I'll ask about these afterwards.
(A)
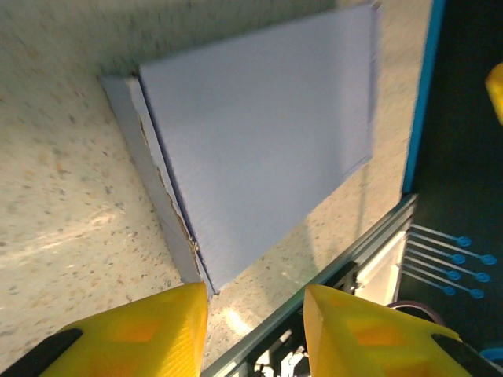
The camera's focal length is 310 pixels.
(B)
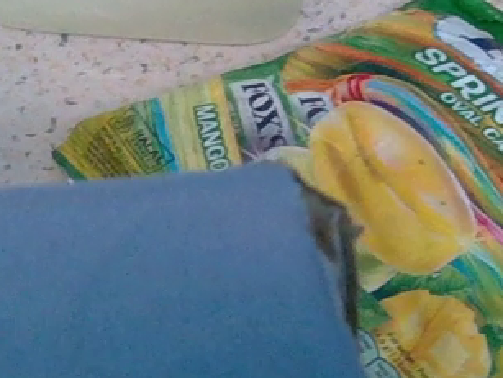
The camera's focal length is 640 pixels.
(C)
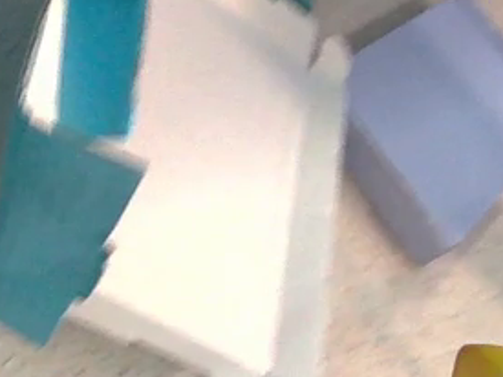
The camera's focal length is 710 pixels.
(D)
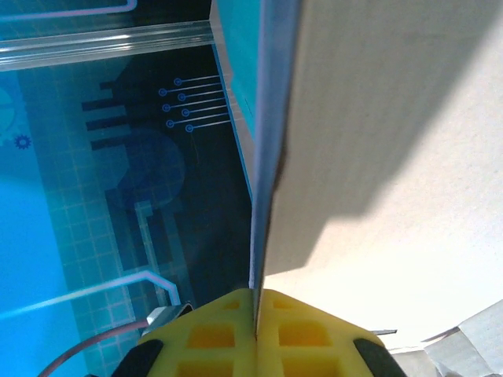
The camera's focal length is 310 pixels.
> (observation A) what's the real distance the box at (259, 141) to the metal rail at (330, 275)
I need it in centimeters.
25.5
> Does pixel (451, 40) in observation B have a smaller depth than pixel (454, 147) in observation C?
yes
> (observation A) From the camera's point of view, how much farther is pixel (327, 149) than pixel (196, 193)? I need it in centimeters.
7.6
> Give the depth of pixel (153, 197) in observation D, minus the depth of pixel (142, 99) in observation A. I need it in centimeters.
54.2
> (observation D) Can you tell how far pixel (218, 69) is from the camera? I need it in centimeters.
72.3
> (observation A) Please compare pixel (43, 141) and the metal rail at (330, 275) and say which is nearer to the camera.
pixel (43, 141)
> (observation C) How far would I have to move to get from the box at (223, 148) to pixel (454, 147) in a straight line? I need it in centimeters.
18.3
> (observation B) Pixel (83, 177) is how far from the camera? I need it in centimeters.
17.8
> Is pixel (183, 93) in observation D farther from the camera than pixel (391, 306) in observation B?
yes
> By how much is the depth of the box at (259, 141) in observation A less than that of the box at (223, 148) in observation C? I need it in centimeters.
20.5
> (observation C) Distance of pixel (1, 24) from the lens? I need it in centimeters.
37.3
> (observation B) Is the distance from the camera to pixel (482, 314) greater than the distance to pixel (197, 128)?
no
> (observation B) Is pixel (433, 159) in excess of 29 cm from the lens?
no
